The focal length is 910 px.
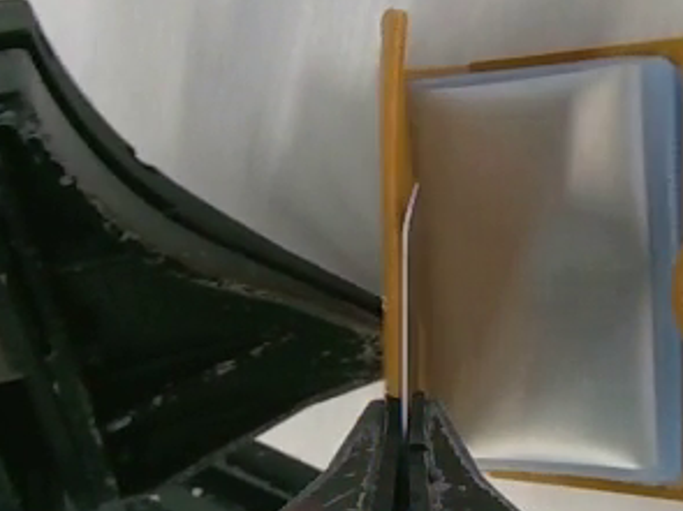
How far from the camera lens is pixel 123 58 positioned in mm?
283

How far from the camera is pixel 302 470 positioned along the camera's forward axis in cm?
26.8

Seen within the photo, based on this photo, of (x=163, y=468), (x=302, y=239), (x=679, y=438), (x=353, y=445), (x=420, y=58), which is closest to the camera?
(x=353, y=445)

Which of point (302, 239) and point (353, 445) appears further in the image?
point (302, 239)

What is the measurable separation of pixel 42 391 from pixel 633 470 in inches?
4.79

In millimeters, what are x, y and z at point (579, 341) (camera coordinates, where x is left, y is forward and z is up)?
(-51, 189, -18)

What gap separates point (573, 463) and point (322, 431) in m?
0.09

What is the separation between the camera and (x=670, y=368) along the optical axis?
182 millimetres

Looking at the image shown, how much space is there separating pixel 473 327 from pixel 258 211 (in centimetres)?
8.7

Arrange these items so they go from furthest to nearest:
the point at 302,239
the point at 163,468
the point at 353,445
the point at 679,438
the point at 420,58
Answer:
the point at 302,239 → the point at 420,58 → the point at 163,468 → the point at 679,438 → the point at 353,445

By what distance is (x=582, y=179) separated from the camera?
0.602 ft

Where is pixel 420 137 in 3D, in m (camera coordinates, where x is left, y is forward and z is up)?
(-0.018, 0.202, 0.026)

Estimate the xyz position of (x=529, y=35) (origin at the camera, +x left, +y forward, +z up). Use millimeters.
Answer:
(-45, 214, 52)

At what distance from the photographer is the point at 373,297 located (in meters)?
0.23

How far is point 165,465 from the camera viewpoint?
20.8cm

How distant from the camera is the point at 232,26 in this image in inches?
10.25

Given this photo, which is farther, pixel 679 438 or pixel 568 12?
pixel 568 12

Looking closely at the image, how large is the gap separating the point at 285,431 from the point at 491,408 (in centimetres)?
8.4

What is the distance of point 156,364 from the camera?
200 mm

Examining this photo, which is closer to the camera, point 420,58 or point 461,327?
point 461,327

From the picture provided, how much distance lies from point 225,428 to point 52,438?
1.66 inches

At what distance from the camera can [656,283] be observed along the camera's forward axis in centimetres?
17.8

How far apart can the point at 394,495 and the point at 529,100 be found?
0.11 meters
